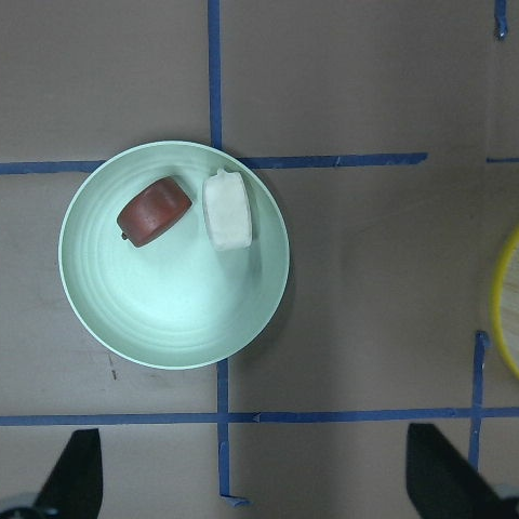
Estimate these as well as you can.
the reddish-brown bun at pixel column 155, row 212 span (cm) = 6
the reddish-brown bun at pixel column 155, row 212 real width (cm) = 4
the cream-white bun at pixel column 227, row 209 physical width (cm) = 4
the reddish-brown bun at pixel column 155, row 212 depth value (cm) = 41
